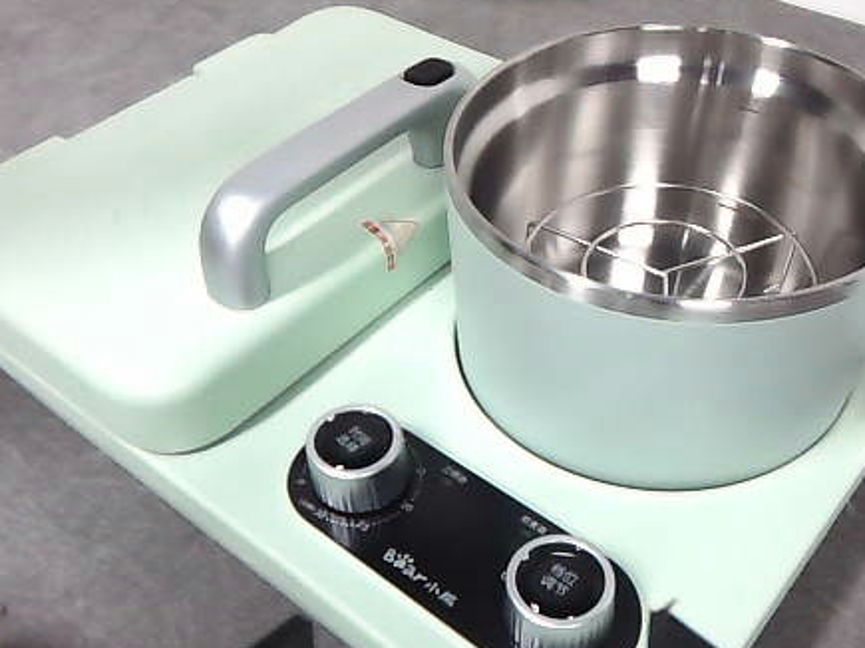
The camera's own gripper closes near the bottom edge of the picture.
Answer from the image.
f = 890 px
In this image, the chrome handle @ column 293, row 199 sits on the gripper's left.
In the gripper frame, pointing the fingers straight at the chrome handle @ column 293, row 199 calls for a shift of 0.064 m to the left and 0.034 m up.
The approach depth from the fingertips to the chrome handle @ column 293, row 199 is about 0.214 m.
